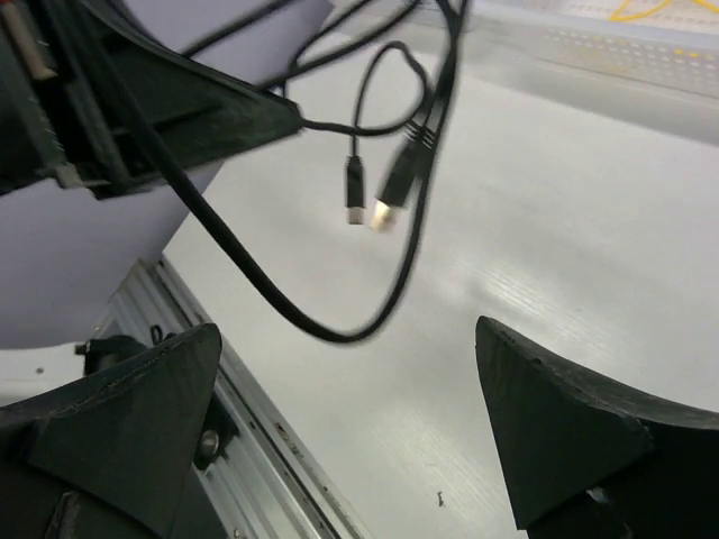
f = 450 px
Query: Quick one: the point at <252, 54> nearer the lens than the point at <234, 468>?
Options: No | Yes
Result: No
Query: Which is the more faraway one, the point at <538, 213> or the point at <216, 359>?
Options: the point at <538, 213> | the point at <216, 359>
Result: the point at <538, 213>
Query: the depth at the point at <677, 204>?
Options: 246 mm | 355 mm | 512 mm
Result: 355 mm
Query: is the point at <356, 280> closer than 320 mm to the camera
Options: Yes | No
Result: No
Query: Check whether the distance from the camera to the point at <554, 501> exceeds 70 mm.
Options: No | Yes
Result: Yes
Query: Can you measure the point at <216, 359> to the point at <356, 280>?
Options: 735 mm | 1521 mm | 355 mm | 3147 mm
Result: 355 mm
